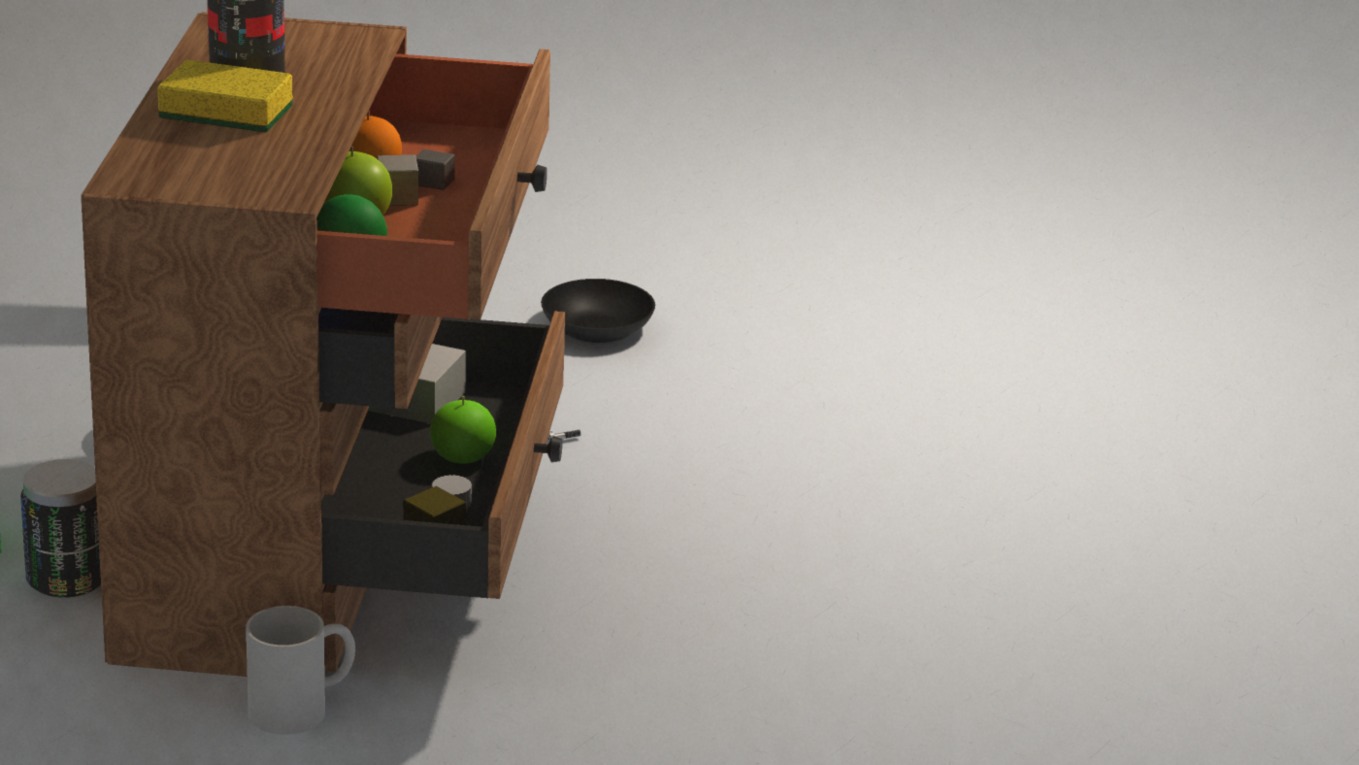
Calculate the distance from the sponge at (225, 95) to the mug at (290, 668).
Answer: 1.8 feet
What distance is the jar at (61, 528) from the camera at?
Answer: 11.3 feet
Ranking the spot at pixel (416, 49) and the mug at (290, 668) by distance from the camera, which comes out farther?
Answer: the spot at pixel (416, 49)
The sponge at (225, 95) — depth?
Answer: 10.7 feet
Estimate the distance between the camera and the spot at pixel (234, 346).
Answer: 10.5 feet
